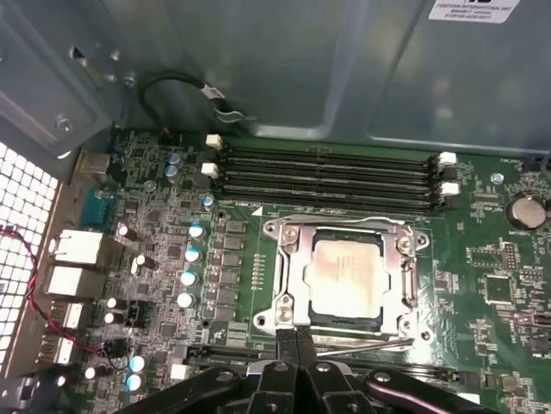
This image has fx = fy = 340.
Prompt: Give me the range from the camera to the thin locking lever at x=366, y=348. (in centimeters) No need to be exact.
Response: The camera is 19 cm from the thin locking lever at x=366, y=348.

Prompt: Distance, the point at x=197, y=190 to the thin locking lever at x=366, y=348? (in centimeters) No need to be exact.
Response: About 14 cm, straight-line.

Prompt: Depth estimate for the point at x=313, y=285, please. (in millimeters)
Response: Approximately 197 mm.

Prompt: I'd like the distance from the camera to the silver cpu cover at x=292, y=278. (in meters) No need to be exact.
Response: I'd say 0.20 m.

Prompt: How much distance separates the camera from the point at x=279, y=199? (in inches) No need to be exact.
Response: Approximately 9 in.

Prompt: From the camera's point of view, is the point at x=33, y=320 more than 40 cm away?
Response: nope

